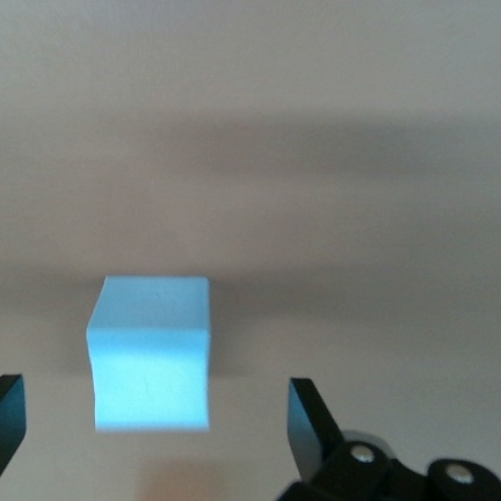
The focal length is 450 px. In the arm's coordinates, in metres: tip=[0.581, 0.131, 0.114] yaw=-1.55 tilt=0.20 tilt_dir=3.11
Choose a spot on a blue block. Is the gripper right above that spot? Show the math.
Blue block: pixel (147, 329)
Going straight down, the gripper lands at: (173, 263)
Gap right in the picture ≈ -0.011 m
Gap up in the picture ≈ -0.013 m
Picture right, in the arm's axes = (cos(yaw), sin(yaw)) = (cos(-1.55), sin(-1.55)) = (0.021, -1.000)
Picture up, in the arm's axes = (-sin(yaw), cos(yaw)) = (1.000, 0.021)
Move = gap right × picture right + gap up × picture up = -0.011 × (0.021, -1.000) + (-0.013) × (1.000, 0.021) = (-0.013, 0.011) m
Goal = tip + move = (0.581, 0.131) + (-0.013, 0.011) = (0.568, 0.142) m
Length of the move = √((-0.013)² + 0.011²) = 0.017 m
Lined up (within 0.02 m)? 0.017 < 0.02, so yes
